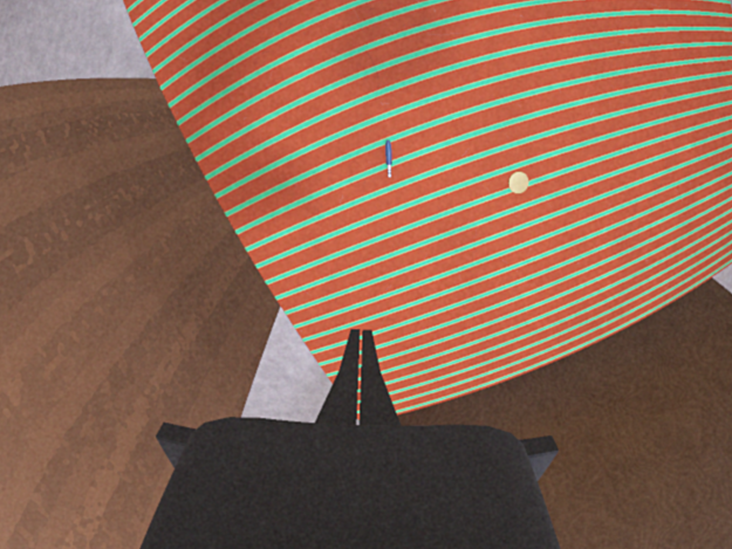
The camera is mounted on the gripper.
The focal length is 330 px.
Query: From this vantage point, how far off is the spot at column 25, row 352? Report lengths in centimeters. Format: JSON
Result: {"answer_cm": 26.9}
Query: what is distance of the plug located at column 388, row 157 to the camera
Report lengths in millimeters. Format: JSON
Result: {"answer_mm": 333}
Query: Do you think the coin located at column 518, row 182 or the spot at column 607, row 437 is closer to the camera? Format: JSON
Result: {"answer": "coin located at column 518, row 182"}
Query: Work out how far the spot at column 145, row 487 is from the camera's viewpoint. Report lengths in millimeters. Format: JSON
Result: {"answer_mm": 373}
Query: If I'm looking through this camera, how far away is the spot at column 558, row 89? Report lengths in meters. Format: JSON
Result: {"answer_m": 0.294}
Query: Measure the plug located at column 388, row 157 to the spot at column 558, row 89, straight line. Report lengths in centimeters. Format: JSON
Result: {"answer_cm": 21.8}
